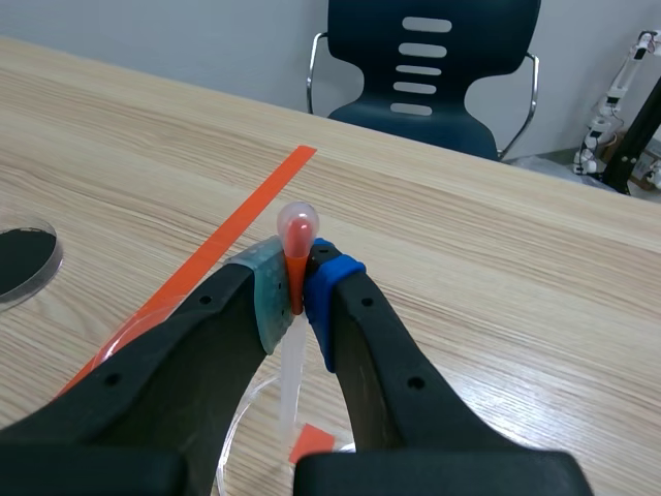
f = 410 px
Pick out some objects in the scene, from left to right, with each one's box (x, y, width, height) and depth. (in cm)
clear petri dish: [0, 214, 63, 97], 29.1 cm
orange tape strip: [58, 146, 258, 250], 28.6 cm
clear petri dish: [92, 296, 94, 72], 25.6 cm
clear petri dish: [217, 361, 137, 135], 20.6 cm
orange tape strip: [289, 424, 46, 40], 21.4 cm
dark blue chair: [307, 0, 233, 160], 96.6 cm

